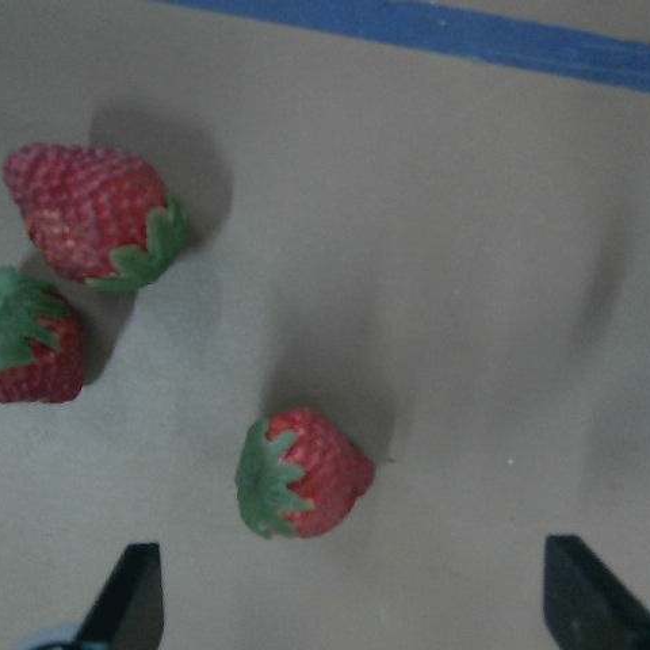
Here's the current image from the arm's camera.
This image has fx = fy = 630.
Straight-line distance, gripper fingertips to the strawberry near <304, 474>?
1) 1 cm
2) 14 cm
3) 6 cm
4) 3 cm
4
